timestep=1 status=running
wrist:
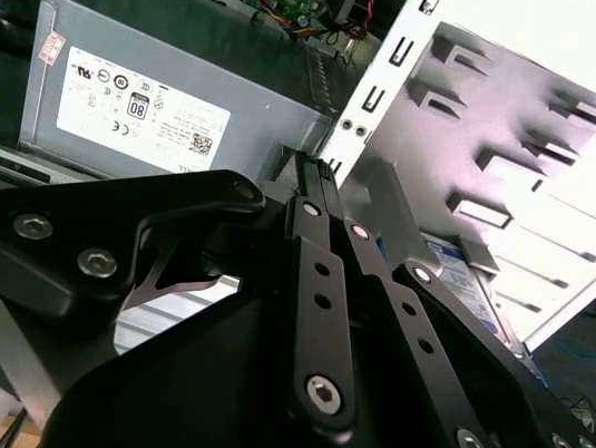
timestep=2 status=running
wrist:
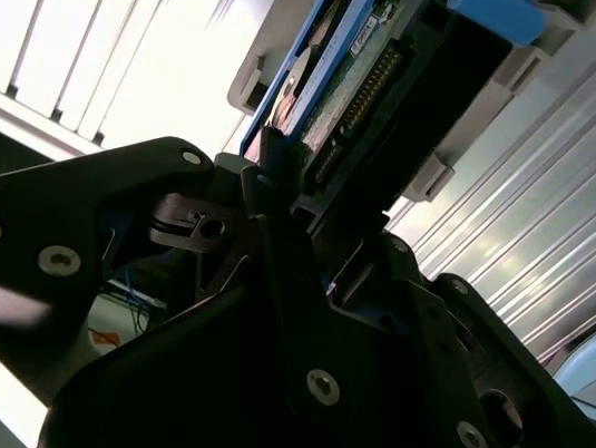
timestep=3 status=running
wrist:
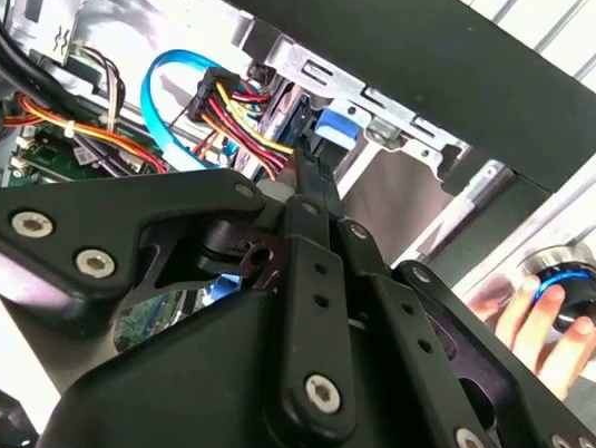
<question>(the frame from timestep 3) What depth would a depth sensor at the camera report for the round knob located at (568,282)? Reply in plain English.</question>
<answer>The round knob located at (568,282) sits about 39.2cm away.</answer>
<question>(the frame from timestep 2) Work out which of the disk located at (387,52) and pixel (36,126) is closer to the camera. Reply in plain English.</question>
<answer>The disk located at (387,52) is closer.</answer>
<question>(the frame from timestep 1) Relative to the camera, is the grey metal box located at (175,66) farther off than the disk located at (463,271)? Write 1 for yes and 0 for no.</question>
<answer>0</answer>
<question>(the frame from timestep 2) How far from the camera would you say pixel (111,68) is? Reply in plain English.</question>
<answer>35.2cm from the camera.</answer>
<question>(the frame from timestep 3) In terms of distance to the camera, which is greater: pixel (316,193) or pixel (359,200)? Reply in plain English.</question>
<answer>The more distant is pixel (359,200).</answer>
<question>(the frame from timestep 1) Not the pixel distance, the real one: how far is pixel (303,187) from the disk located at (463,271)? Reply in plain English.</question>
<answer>I'd say 29.5cm.</answer>
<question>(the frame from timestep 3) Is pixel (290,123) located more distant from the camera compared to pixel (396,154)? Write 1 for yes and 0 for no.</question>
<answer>0</answer>
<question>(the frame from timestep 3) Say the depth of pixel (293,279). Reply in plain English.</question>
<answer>It's roughly 8.7cm from the lens.</answer>
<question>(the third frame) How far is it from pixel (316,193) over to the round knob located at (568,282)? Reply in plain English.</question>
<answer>34.4cm or so.</answer>
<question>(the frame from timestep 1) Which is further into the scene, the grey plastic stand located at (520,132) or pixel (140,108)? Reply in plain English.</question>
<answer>The grey plastic stand located at (520,132), it's more distant.</answer>
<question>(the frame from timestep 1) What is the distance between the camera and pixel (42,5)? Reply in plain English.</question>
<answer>Estimated at 17.8cm.</answer>
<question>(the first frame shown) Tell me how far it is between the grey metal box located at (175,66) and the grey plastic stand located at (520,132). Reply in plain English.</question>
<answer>Best guess: 30.2cm.</answer>
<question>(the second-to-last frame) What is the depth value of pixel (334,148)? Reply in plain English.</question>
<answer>Depth: 12.3cm.</answer>
